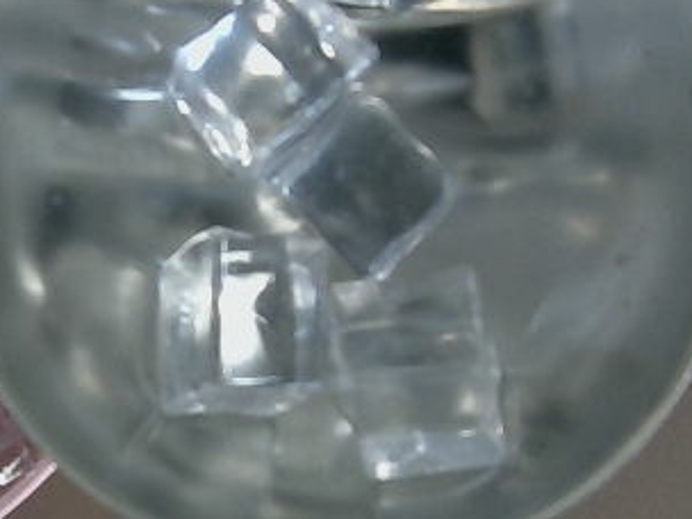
From the lens, point (10, 285) is about 0.132 m away.
In the real scene, point (481, 381) and point (677, 285) are separated by 0.030 m, point to point.
Looking through the camera, point (215, 135) is about 0.148 m away.
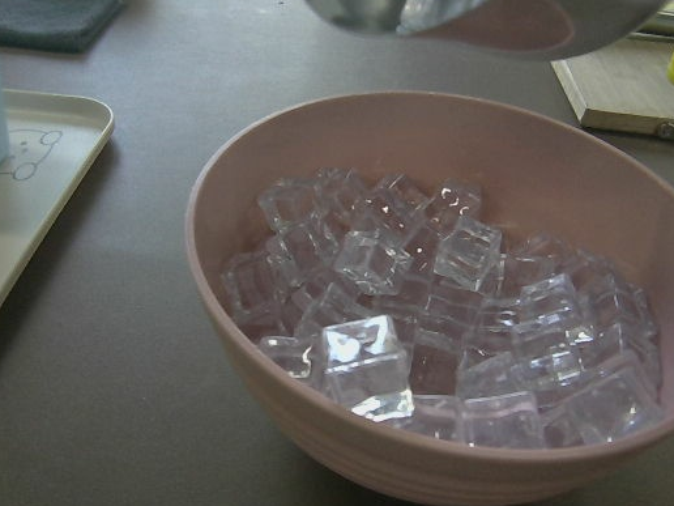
From the lens, point (136, 242) is about 0.348 m away.
In the real scene, point (640, 13) and point (136, 242) are separated by 0.274 m, point to point.
Looking through the camera, point (448, 286) is about 0.253 m away.
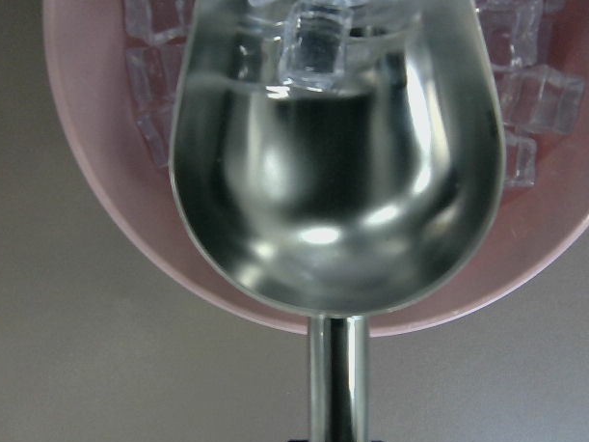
From the lens, point (221, 45) is about 0.141 m away.
In the real scene, point (152, 45) and point (86, 396) are separated by 0.227 m, point to point.
Looking through the camera, point (54, 235) is about 0.263 m away.
